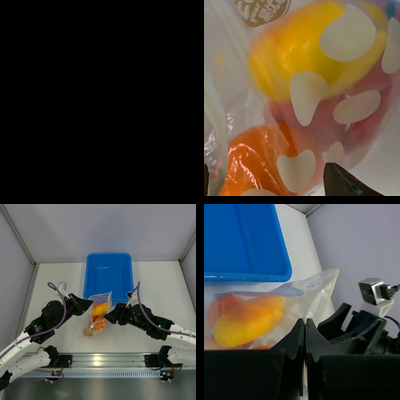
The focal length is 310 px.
Input: Could you work out the distance between the surface at x=276, y=159 and the surface at x=344, y=68? Measure in centimeters.
Output: 5.8 centimeters
Input: How far away does the surface at x=361, y=190 sit from the point where this was shot? Measure in centimeters.
Output: 10.7 centimeters
Input: between the surface at x=381, y=142 and the surface at x=269, y=135 which is further from camera
Output: The surface at x=381, y=142
Input: Quick one: depth of the surface at x=276, y=159? Measure in centimeters.
Output: 14.8 centimeters
Input: What is the depth value of the surface at x=378, y=181? Measure in centimeters.
Output: 33.5 centimeters
Input: So how far away from us is the surface at x=344, y=68 in this picture? Measure in centimeters.
Output: 16.1 centimeters
Input: Find the distance between the surface at x=277, y=169 and the camera. Measure in centimeters.
Output: 14.8 centimeters
